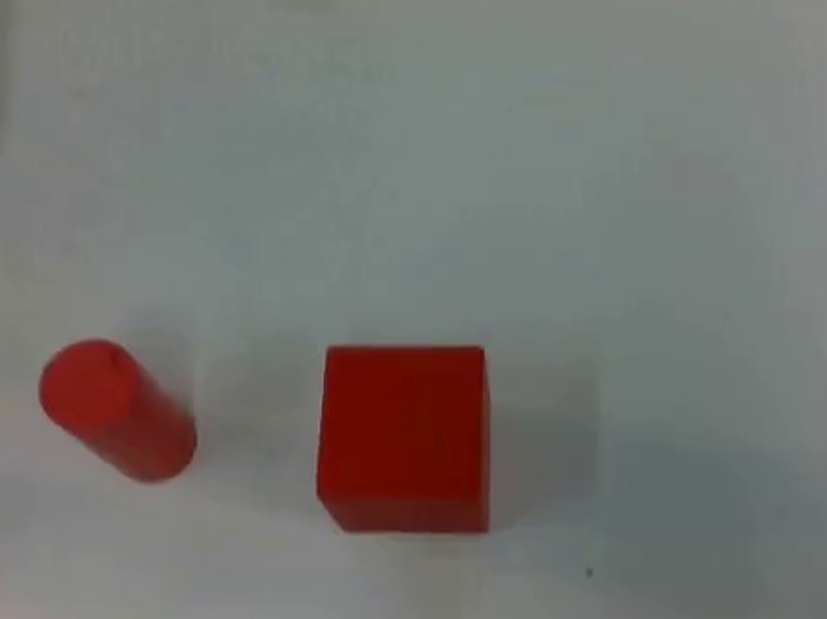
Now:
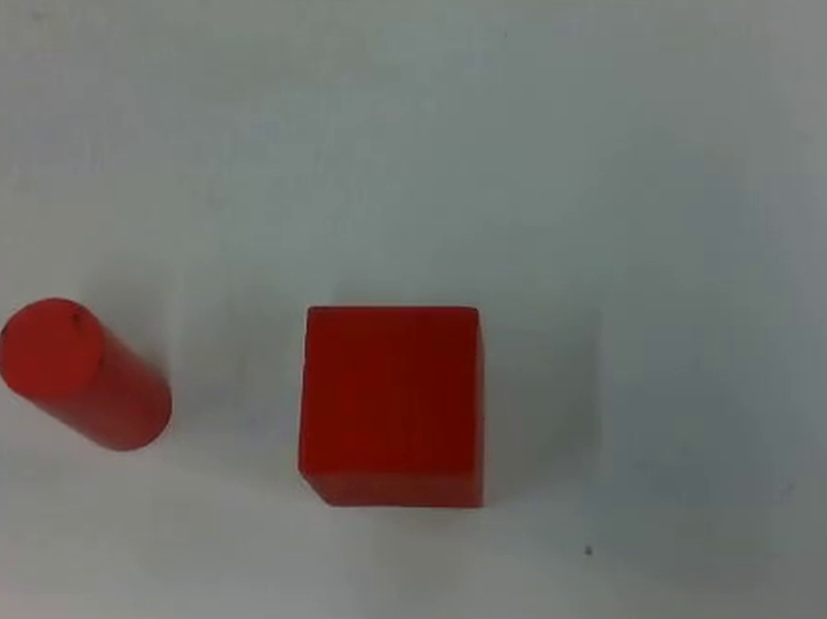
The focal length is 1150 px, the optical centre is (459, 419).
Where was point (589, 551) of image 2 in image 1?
[589, 574]
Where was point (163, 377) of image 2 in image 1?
[189, 415]
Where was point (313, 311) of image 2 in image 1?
[331, 350]
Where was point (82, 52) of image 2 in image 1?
[115, 114]
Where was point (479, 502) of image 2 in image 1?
[485, 527]
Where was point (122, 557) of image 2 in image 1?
[150, 581]
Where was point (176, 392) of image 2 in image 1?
[201, 429]
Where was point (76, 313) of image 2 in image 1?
[115, 352]
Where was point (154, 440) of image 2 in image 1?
[179, 472]
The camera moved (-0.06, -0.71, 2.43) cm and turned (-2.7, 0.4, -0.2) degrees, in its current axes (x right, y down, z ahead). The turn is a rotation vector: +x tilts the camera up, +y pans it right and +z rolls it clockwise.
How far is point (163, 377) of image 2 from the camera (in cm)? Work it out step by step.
In image 1: (189, 415)
Lens distortion: small
With the camera's turn undone = (189, 415) rotated by (2.7, -0.4, 0.2) degrees = (180, 360)
Disparity in x = 180 − 163 = 17 px
Pixels from centre = 180 − 459 = -279 px
Depth = (focal length × move right − pixels from centre × move ahead) ÷ disparity = (1150 × (-0.06) − (-279) × 2.43) ÷ 17 = (-69 − (-677.97)) ÷ 17 = 608.97 ÷ 17 = 35.8 cm
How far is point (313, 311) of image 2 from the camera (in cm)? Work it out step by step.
In image 1: (331, 350)
Lens distortion: small
With the camera's turn undone = (331, 350) rotated by (2.7, -0.4, 0.2) degrees = (323, 295)
Disparity in y = 295 − 311 = -16 px
Pixels from centre = 295 − 419 = -124 px
Depth = (focal length × move down − pixels from centre × move ahead) ÷ disparity = (1150 × (-0.71) − (-124) × 2.43) ÷ (-16) = (-816.5 − (-301.32)) ÷ (-16) = -515.18 ÷ (-16) = 32.2 cm
